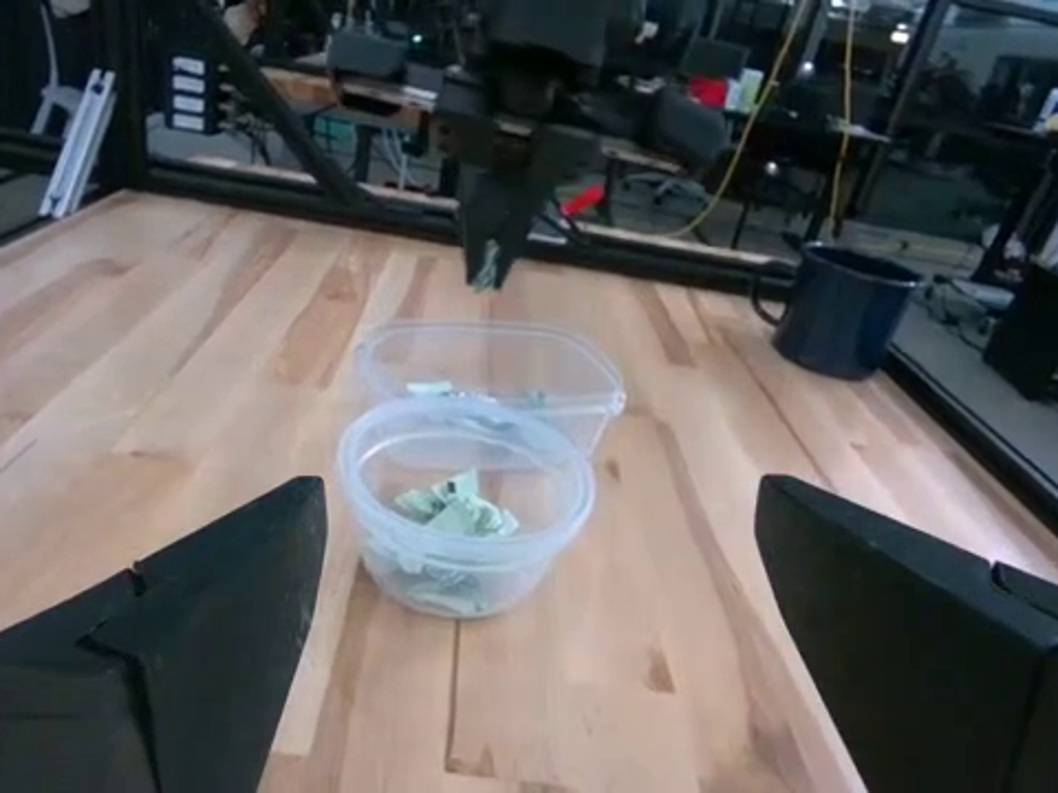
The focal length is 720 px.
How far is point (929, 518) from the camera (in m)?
0.425
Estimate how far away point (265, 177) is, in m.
0.745
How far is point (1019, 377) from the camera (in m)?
2.928
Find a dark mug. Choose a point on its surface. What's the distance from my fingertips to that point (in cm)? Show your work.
Where the fingertips would meet: at (561, 516), depth: about 10.9 cm
Dark mug: at (845, 305), depth: about 57.2 cm
Forward = object depth - fingertip depth = 57.2 - 10.9 = 46.3 cm
Right of the fingertips: about 27.3 cm
Down from the fingertips: about -9.0 cm
Distance = sqrt(forward^2 + right^2 + down^2) = sqrt(46.3^2 + 27.3^2 + (-9.0)^2) = 54.5 cm
